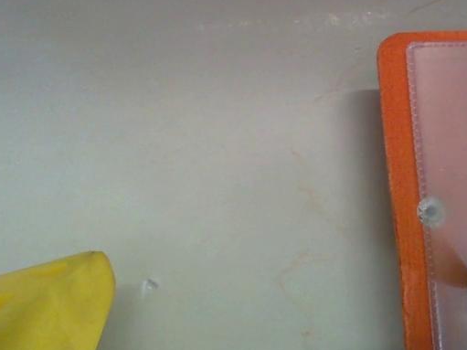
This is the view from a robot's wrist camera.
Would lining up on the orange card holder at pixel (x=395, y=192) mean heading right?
yes
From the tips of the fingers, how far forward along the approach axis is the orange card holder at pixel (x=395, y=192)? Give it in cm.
about 1.2 centimetres
